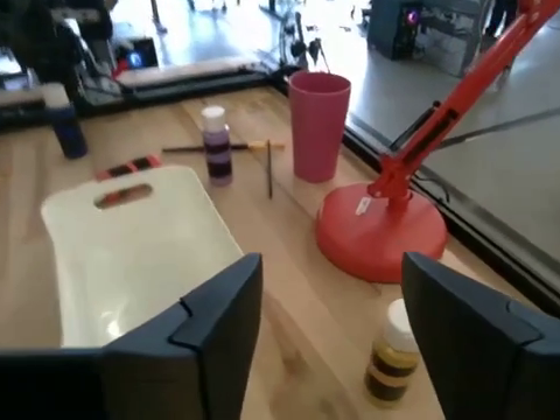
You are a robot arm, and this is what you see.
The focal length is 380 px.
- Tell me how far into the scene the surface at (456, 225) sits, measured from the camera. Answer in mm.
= 424
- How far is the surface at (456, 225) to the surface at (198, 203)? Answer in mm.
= 288
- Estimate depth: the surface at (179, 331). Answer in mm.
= 64
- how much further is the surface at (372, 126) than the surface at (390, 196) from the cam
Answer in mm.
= 2020
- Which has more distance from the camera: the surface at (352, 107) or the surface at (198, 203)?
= surface at (352, 107)
